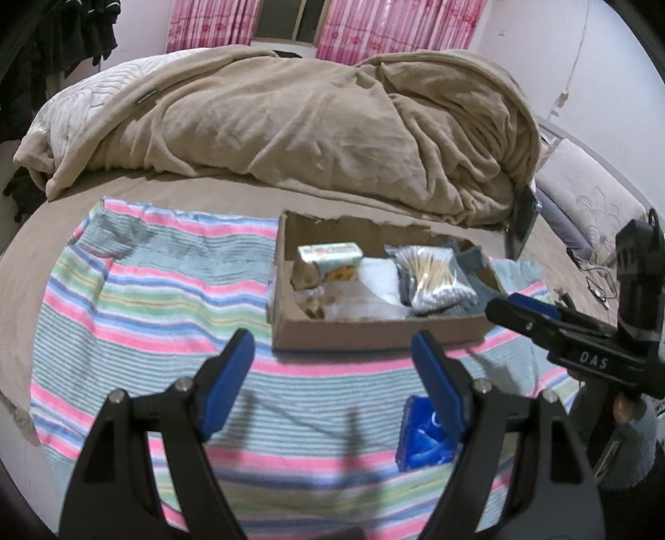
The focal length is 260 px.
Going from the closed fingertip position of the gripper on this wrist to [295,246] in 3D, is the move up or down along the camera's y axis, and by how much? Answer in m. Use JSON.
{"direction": "up", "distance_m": 0.059}

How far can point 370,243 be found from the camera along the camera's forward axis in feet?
0.954

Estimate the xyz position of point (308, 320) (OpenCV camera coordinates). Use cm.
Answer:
(-1.5, 3.5, 17.0)

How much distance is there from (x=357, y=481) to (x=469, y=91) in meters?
0.630

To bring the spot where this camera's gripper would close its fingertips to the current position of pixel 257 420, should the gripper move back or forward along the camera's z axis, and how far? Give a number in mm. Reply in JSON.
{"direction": "forward", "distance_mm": 33}

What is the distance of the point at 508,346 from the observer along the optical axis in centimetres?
27.0

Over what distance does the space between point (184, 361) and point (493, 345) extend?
347mm

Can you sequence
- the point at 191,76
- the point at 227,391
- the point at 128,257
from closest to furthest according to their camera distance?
the point at 227,391
the point at 128,257
the point at 191,76

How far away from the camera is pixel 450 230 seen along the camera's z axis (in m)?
0.513

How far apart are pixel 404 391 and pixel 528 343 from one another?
232mm

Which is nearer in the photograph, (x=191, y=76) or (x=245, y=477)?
(x=245, y=477)

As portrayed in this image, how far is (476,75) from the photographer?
1.121ft

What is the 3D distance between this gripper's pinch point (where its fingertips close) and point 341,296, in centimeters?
7.0

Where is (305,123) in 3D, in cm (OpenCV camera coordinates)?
(-4.3, -24.3, 37.8)

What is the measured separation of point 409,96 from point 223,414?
2.076ft

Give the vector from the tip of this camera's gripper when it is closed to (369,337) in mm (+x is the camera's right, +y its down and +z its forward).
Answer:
(33, 23, 77)

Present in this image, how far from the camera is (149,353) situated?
18.4cm

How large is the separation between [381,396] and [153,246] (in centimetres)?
30.8

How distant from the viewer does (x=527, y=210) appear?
477 mm

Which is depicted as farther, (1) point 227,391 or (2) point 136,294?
(2) point 136,294

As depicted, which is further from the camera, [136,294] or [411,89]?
[411,89]

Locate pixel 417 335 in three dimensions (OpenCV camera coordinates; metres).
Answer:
(0.040, 0.031, 0.109)

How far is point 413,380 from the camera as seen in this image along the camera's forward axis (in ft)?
0.731

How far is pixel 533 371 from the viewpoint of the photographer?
0.827ft

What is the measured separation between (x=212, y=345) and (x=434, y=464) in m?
0.229

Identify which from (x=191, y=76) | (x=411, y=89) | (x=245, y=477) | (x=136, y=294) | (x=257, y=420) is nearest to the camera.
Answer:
(x=245, y=477)

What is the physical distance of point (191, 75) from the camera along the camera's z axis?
13.57 inches
